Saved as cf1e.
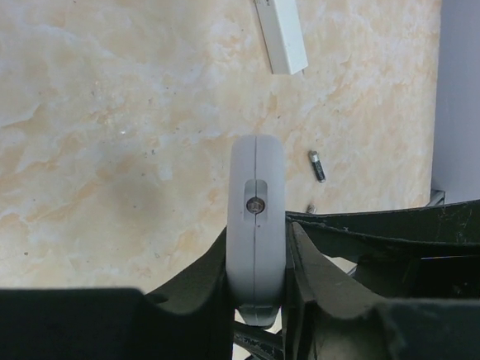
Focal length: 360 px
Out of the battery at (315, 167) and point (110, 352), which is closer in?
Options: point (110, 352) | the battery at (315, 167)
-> point (110, 352)
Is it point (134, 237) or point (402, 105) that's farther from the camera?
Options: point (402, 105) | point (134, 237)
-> point (402, 105)
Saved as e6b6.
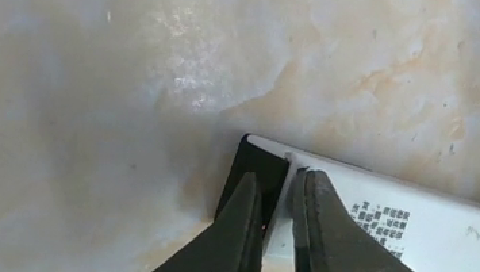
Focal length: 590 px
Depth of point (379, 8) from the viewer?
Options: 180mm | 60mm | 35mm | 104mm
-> 180mm
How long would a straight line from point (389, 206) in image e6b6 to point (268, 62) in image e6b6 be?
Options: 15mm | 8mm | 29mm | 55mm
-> 55mm
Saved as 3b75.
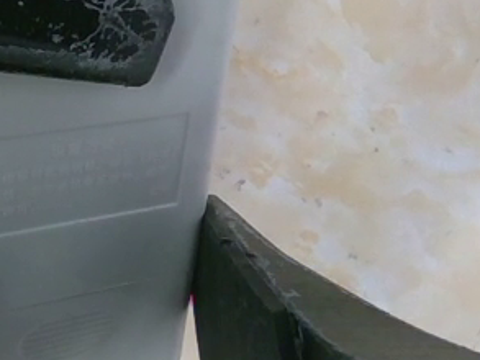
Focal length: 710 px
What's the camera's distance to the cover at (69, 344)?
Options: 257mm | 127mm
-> 127mm
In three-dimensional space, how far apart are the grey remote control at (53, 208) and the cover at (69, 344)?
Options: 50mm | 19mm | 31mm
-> 31mm
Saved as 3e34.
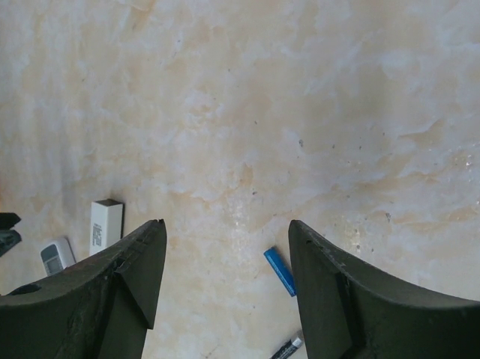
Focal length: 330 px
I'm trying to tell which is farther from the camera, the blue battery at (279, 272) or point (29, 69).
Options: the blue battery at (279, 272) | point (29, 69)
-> point (29, 69)
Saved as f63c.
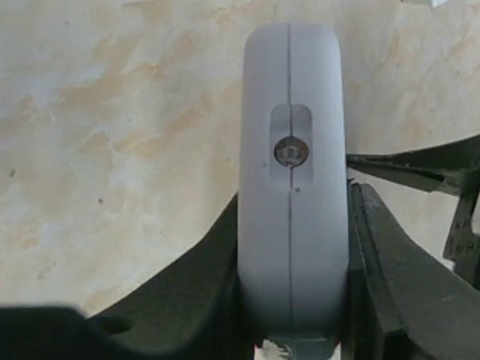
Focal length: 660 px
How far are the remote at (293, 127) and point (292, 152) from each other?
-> 4mm
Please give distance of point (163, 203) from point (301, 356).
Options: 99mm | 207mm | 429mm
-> 207mm
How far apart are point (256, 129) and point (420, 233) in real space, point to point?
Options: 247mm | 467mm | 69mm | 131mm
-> 467mm
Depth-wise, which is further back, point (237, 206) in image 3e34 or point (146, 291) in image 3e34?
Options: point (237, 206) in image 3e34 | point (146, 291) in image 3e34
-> point (237, 206) in image 3e34
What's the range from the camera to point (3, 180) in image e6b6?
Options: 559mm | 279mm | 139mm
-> 139mm
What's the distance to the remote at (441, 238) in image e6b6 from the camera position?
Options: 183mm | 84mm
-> 183mm
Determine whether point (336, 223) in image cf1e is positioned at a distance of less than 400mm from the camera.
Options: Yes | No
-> Yes
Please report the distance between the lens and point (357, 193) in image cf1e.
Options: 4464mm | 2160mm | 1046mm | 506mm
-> 506mm
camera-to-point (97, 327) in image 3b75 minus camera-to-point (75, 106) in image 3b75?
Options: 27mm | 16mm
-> 27mm
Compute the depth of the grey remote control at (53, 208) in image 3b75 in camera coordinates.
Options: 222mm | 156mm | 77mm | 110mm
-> 110mm
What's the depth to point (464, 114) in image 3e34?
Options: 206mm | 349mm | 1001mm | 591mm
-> 206mm
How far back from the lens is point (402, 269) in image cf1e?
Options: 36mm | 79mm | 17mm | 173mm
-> 173mm
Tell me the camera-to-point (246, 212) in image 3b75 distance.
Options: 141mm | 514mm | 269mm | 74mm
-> 269mm
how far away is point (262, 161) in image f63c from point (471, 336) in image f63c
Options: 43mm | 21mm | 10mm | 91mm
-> 43mm
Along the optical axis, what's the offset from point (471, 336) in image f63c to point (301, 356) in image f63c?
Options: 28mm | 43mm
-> 43mm
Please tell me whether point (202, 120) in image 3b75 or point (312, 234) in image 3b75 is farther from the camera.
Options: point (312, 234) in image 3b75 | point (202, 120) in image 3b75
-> point (312, 234) in image 3b75
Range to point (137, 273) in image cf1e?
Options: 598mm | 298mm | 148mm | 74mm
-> 298mm
